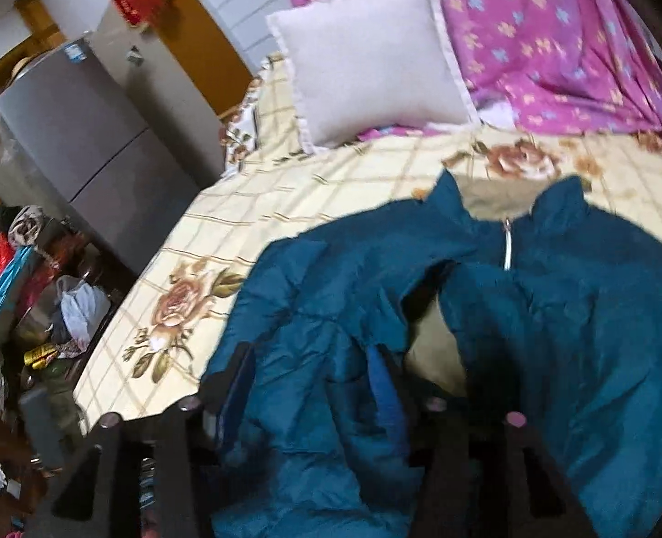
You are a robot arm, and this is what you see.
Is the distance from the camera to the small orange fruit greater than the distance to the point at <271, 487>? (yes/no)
small orange fruit not found

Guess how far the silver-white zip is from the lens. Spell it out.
twenty-three centimetres

